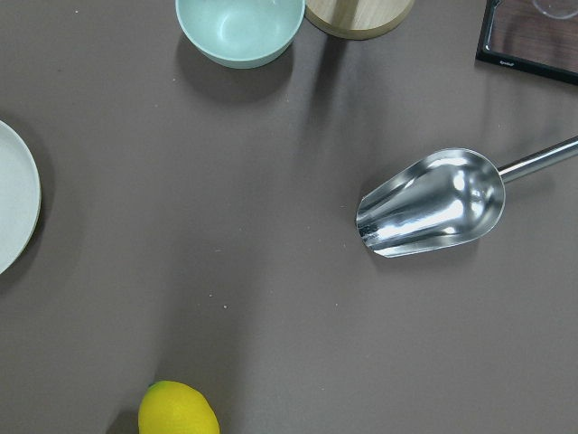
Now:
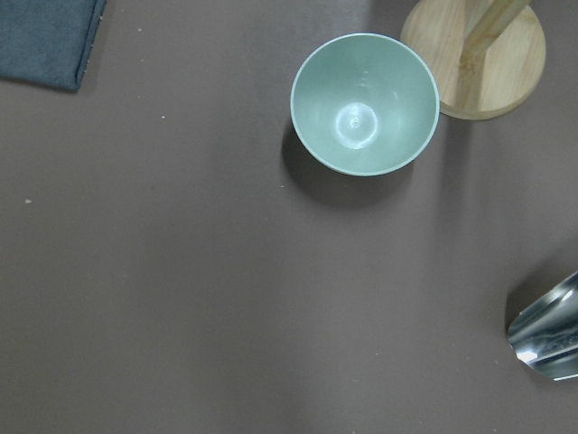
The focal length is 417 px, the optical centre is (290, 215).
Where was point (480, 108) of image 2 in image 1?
[353, 27]
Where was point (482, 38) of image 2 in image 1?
out of view
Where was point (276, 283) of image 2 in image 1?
[158, 161]
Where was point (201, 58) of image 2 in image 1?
out of view
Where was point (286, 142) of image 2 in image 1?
[181, 43]
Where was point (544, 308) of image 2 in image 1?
[386, 194]
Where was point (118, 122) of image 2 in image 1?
[36, 14]
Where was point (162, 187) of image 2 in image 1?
[67, 72]
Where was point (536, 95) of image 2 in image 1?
[407, 23]
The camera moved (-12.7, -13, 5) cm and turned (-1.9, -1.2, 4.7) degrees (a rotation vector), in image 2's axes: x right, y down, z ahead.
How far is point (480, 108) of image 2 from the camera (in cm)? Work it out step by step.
Same point in image 1: (353, 27)
Lens distortion: small
Without the rotation = (353, 27) rotated by (1.9, 1.2, -4.7) degrees = (347, 4)
Disparity in x = 347 - 480 = -133 px
Pixels from centre = 347 - 290 = 57 px
Depth = (focal length × move right - pixels from centre × move ahead) / disparity = (417 × (-12.7) - 57 × 5) / (-133) = (-5295.9 - 285) / (-133) = -5580.9 / (-133) = 42.0 cm
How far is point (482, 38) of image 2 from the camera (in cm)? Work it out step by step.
Same point in image 1: out of view, so can't triangulate
Depth ≈ 39.9 cm
